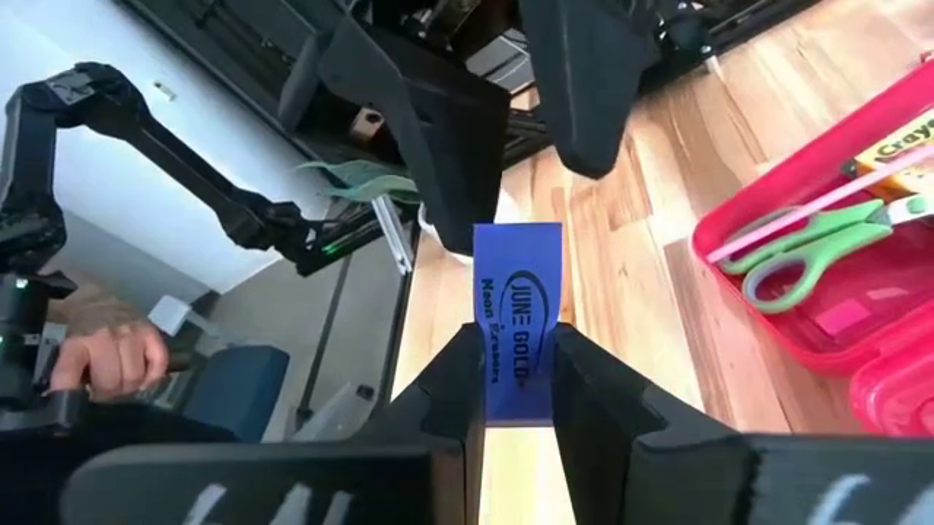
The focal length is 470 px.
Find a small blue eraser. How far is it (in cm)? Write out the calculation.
Position in the image: (517, 248)
Opposite edges: (518, 225), (518, 426)
Apparent size = 426 − 225 = 201 px
Physical size ≈ 4.4 cm
Distance = focal length × physical size ÷ apparent size = 470 × 4.4 ÷ 201 = 10.3 cm
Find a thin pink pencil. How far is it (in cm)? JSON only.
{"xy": [857, 184], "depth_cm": 29.9}
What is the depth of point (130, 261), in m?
3.15
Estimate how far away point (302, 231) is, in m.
0.79
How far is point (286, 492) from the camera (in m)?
0.04
